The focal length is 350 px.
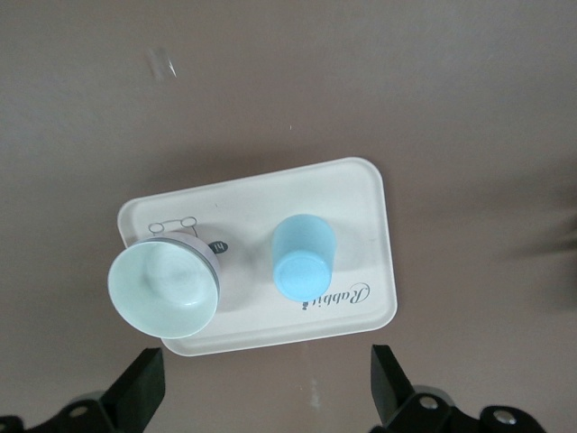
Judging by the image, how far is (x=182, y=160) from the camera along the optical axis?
15.17 inches

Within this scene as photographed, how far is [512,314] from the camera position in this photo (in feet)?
1.421

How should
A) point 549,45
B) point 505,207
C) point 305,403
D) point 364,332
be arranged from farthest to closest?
point 305,403, point 364,332, point 505,207, point 549,45

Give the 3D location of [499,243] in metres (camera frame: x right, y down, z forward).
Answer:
(0.242, 0.026, 0.404)

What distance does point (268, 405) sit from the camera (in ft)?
1.620

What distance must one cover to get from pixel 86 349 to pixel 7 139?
28.4 centimetres

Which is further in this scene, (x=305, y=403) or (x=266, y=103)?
(x=305, y=403)

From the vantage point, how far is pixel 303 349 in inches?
18.16

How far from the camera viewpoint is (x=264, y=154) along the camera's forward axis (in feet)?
1.248

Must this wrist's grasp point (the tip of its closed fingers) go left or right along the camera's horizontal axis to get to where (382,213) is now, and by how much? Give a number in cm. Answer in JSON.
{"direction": "right", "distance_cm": 11.4}

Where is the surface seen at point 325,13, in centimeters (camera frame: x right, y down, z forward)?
(3.3, -19.9, 33.4)

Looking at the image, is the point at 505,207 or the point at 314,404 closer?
the point at 505,207

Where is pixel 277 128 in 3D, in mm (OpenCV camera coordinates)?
(-15, -98, 371)

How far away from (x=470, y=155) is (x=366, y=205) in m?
0.121

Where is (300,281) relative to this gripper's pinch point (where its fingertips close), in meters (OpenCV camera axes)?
(0.019, -0.003, 0.173)

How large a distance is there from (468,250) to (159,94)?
1.269ft

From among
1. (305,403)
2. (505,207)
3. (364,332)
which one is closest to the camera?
(505,207)

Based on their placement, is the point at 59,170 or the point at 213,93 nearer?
the point at 213,93

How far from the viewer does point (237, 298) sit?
0.439 meters

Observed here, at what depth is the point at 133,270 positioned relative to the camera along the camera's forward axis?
0.398m

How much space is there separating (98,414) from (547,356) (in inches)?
21.15

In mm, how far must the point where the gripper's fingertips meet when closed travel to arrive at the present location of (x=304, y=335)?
301

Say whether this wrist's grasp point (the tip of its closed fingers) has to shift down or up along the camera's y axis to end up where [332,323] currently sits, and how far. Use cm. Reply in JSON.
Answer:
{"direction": "down", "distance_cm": 6.9}

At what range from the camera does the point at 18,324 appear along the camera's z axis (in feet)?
1.523

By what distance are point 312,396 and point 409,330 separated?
16.6cm

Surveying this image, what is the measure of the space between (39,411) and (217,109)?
1.697ft

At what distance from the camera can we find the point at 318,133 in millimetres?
371
